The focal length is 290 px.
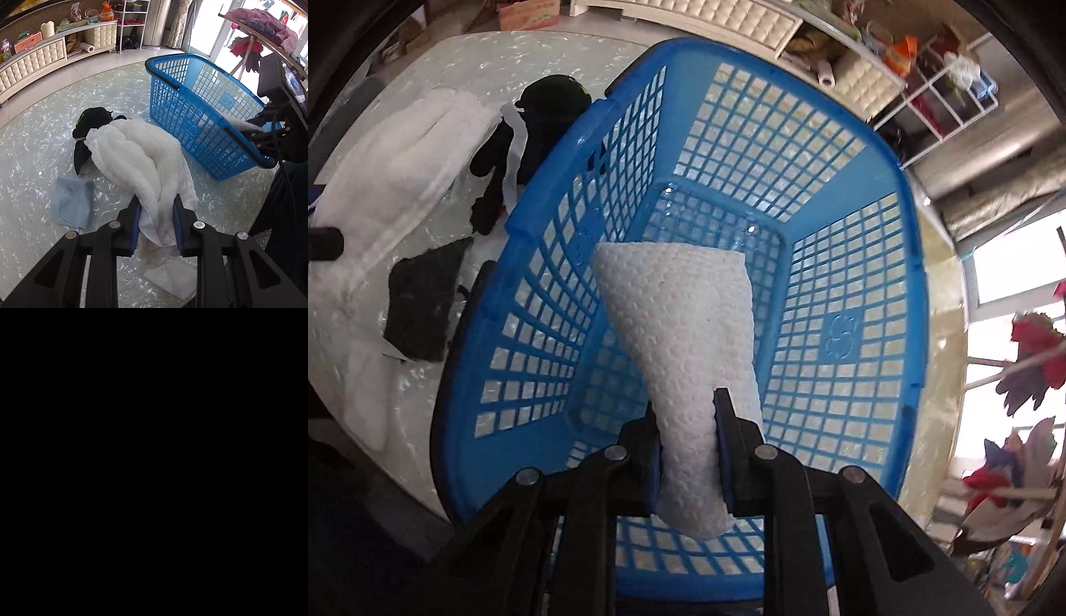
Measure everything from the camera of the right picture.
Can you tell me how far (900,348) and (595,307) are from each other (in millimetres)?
177

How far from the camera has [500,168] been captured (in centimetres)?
15.6

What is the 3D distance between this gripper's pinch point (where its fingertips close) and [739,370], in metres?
0.029

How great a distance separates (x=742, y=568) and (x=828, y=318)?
6.25 inches

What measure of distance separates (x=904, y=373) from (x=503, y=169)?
27.7 centimetres

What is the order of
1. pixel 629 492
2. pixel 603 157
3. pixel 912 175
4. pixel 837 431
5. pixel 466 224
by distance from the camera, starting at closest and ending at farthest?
pixel 629 492 → pixel 603 157 → pixel 837 431 → pixel 466 224 → pixel 912 175

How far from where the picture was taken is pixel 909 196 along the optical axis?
0.429 ft

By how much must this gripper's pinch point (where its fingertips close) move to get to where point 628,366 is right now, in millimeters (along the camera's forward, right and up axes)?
(58, -41, 7)

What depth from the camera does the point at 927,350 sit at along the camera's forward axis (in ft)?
0.334

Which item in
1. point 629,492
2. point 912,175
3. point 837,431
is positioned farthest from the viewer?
point 912,175

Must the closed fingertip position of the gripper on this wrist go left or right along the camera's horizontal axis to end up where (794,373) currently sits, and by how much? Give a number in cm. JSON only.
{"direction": "right", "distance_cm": 7.1}

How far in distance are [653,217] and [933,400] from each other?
0.414 metres

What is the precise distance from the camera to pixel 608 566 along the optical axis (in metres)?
0.039

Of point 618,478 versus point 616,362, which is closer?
point 618,478

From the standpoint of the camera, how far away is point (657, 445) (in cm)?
8.2

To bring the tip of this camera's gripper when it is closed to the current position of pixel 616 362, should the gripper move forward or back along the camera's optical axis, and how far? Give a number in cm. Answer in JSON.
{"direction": "forward", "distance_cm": 5.5}

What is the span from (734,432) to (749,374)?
0.037 meters

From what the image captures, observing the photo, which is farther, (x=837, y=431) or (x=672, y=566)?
(x=837, y=431)

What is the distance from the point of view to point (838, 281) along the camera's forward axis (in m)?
0.181

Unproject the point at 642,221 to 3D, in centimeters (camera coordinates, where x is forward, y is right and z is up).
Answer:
(20.5, -3.5, 7.5)

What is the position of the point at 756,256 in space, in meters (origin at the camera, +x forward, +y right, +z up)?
(0.229, 0.055, 0.054)

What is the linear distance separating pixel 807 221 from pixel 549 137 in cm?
21.2

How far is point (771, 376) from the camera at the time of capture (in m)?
0.207

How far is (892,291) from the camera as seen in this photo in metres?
0.133

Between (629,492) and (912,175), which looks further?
(912,175)

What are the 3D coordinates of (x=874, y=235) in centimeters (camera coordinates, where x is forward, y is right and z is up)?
(15.6, 12.1, 5.7)

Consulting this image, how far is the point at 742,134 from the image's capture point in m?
0.167
